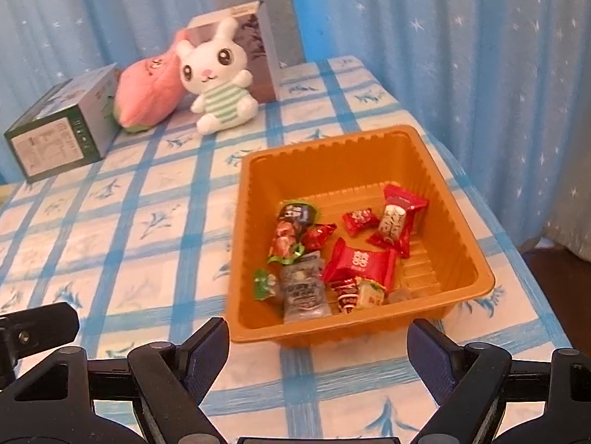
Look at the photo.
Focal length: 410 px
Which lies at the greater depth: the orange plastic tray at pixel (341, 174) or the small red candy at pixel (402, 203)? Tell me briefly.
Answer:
The orange plastic tray, by depth.
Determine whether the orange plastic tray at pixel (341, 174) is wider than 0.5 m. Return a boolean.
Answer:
false
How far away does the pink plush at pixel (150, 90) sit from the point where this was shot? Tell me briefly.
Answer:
0.721 m from the camera.
